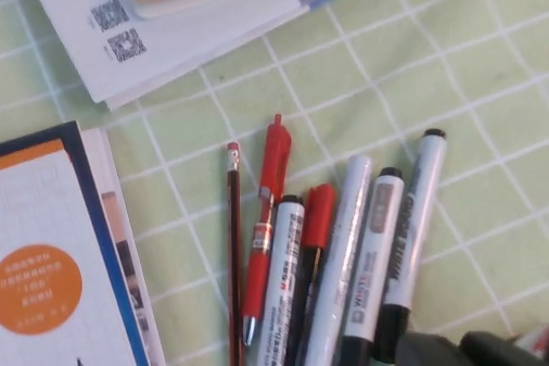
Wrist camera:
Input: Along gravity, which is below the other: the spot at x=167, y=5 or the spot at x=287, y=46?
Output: The spot at x=287, y=46
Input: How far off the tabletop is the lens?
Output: About 14.7 inches
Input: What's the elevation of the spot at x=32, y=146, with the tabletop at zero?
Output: About 1.4 inches
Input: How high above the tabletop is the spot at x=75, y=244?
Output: About 1.4 inches
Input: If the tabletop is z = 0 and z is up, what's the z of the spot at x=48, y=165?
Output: About 1.4 inches
